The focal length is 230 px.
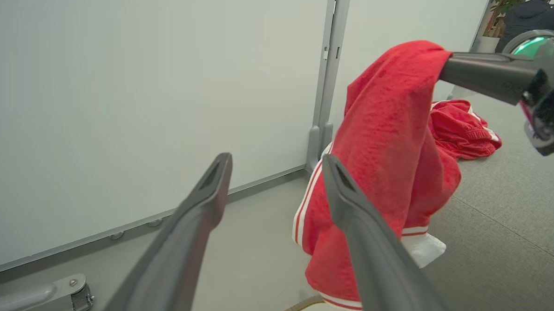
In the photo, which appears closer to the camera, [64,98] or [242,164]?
[64,98]

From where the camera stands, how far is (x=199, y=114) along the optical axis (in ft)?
1.86

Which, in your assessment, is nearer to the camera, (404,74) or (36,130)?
(404,74)

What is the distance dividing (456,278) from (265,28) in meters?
0.64

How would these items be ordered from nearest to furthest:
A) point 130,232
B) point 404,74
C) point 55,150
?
1. point 404,74
2. point 55,150
3. point 130,232

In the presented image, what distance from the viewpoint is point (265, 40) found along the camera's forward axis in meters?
0.57

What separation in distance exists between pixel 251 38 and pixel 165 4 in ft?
0.66

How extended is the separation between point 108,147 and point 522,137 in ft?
3.06

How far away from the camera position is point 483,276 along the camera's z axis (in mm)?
347

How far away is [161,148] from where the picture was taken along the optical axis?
55.4 centimetres

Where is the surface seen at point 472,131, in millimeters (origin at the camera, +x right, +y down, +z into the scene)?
(356, -44, 410)

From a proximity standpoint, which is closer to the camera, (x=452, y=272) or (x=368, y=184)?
(x=368, y=184)

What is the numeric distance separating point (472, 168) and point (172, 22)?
2.117ft

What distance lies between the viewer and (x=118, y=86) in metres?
0.44

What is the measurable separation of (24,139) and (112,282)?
385 millimetres

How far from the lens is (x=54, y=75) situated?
37.8 centimetres

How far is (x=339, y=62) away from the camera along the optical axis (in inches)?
29.11

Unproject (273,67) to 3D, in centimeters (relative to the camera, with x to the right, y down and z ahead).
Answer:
(-0.8, -24.2, 61.9)

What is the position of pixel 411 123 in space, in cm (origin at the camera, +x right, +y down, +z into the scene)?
(9.2, -2.2, 15.7)

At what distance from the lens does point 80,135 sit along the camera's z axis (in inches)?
17.57

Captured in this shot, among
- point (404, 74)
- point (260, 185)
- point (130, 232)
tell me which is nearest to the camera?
point (404, 74)

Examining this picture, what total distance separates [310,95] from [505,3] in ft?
16.00

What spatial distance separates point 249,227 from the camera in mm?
713
